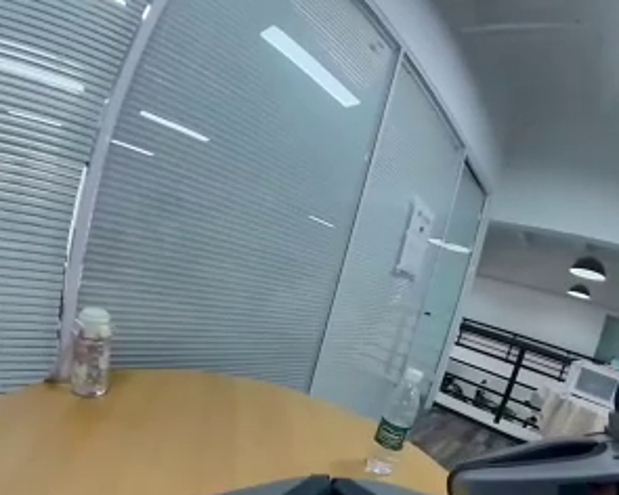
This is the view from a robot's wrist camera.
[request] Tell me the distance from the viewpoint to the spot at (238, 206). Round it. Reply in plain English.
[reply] Relative to the camera, the spot at (238, 206) sits at a depth of 104cm.
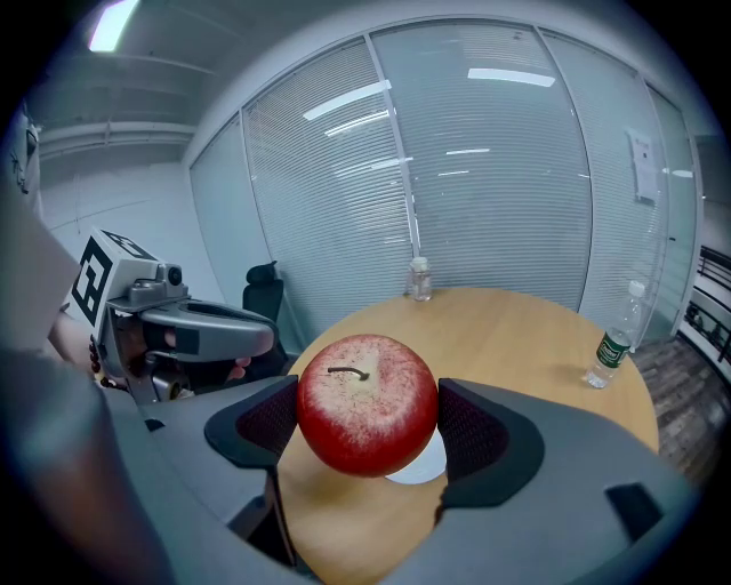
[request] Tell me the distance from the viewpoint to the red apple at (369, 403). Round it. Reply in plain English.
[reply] Relative to the camera, the red apple at (369, 403) sits at a depth of 6cm.
